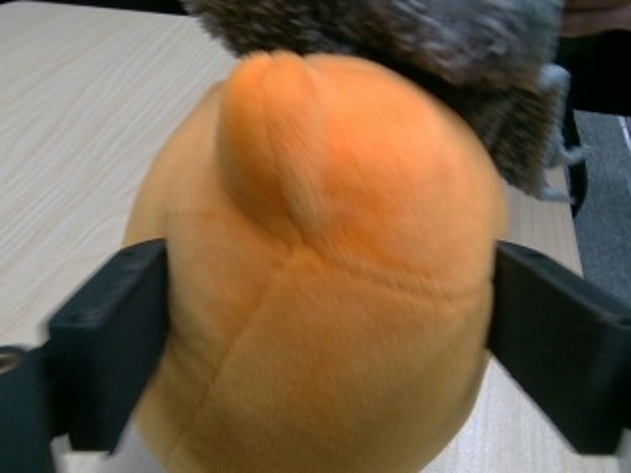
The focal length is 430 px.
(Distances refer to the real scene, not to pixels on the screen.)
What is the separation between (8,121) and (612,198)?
1.46m

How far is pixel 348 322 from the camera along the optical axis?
7.5cm

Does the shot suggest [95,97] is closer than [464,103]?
No

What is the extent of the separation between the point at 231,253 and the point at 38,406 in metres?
0.04

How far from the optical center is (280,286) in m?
0.07

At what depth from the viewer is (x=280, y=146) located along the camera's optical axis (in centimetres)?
7.0

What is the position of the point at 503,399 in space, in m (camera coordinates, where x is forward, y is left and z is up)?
(0.178, -0.076, -0.066)

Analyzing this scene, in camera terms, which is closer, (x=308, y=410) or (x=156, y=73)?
(x=308, y=410)

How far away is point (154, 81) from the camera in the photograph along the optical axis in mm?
354

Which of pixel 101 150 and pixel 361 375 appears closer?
pixel 361 375

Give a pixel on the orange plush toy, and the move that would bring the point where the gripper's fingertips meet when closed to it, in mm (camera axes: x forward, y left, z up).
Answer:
(322,274), offset (-40, 1, 1)

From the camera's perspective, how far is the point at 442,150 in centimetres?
7.6

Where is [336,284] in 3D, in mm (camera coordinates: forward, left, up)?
(74, -3, -8)

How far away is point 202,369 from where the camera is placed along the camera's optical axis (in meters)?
0.08

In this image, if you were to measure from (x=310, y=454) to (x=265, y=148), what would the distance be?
5.7 centimetres

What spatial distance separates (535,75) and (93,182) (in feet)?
0.82

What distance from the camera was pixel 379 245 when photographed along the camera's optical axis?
0.07 m

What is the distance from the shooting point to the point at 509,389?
0.594 feet
